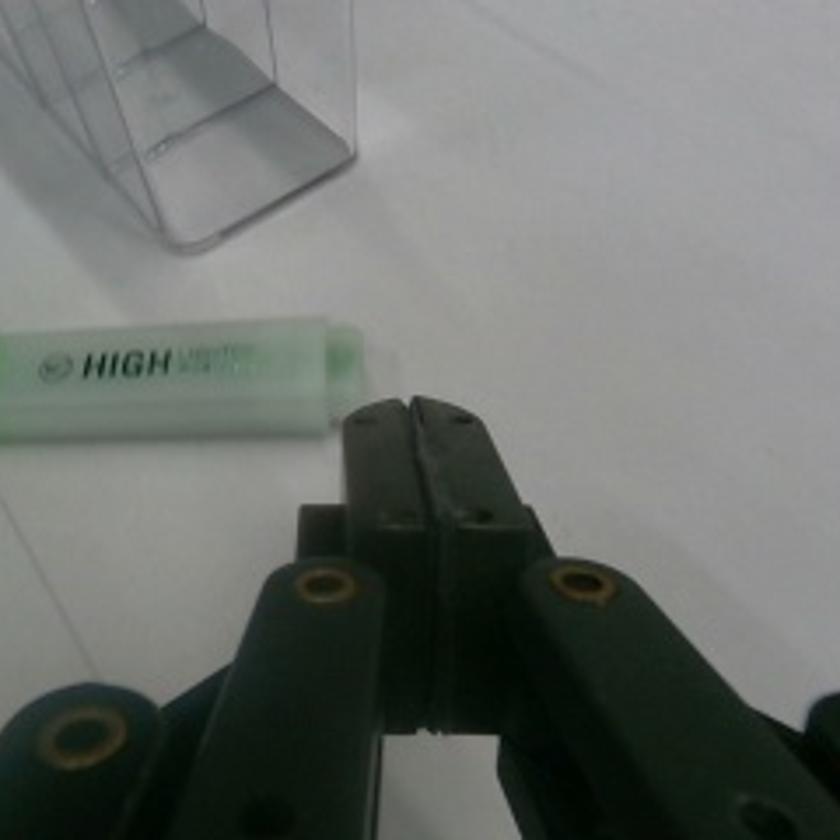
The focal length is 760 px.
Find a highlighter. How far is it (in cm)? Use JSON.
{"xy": [239, 376], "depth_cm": 15.8}
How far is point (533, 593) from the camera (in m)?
0.070
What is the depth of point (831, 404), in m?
0.159
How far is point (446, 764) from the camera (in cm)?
12.8
